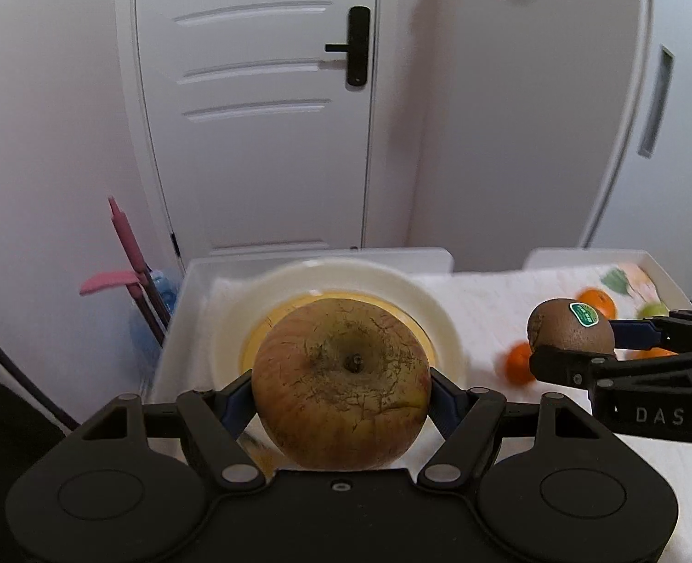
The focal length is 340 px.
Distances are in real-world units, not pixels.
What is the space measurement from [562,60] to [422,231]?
0.85 m

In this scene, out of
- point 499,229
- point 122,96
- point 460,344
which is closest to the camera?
point 460,344

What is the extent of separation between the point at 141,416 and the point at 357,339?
7.6 centimetres

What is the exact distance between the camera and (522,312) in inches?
13.22

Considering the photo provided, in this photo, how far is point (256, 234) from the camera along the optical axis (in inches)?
51.32

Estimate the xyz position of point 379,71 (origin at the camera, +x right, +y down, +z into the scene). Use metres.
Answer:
(0.110, -0.679, 0.952)

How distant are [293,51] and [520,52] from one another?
677mm

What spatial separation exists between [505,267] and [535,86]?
0.40m

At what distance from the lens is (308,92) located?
978 mm

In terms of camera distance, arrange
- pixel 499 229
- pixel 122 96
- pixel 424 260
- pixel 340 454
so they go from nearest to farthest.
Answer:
1. pixel 340 454
2. pixel 424 260
3. pixel 499 229
4. pixel 122 96

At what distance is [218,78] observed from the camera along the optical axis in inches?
35.26

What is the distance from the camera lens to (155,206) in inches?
44.49

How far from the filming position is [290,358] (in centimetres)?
11.1

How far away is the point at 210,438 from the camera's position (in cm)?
7.0

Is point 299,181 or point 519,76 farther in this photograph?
point 299,181

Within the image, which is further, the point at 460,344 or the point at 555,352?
the point at 460,344

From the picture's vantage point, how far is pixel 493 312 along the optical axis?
0.33 meters

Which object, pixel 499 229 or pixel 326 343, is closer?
pixel 326 343

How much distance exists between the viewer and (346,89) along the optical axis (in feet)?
3.24

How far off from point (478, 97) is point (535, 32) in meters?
0.27

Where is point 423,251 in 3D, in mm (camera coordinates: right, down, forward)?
(80, -31, 349)

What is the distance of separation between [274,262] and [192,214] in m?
1.04

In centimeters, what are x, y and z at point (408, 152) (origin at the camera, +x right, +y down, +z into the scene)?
(22.5, -46.7, 116.1)
